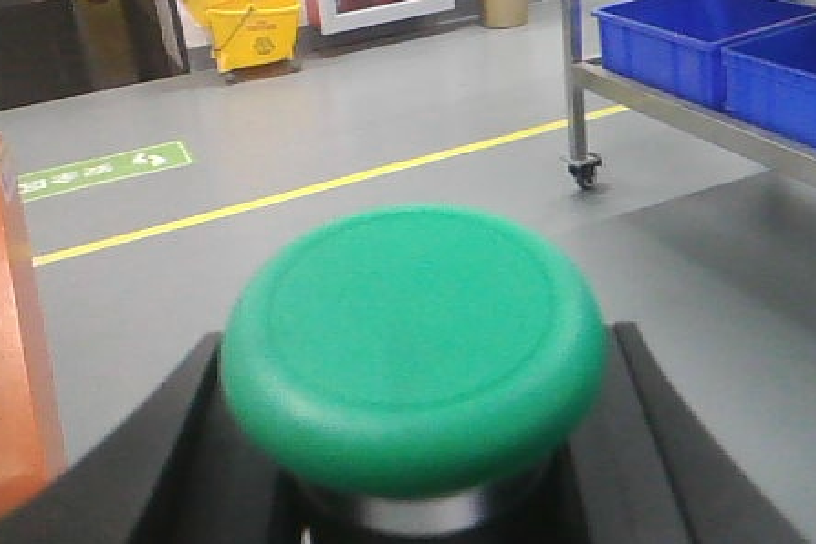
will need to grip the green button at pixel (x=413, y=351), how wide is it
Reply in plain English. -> The green button at pixel (x=413, y=351): about 3.6cm.
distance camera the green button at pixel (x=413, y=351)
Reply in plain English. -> Around 8.3cm.
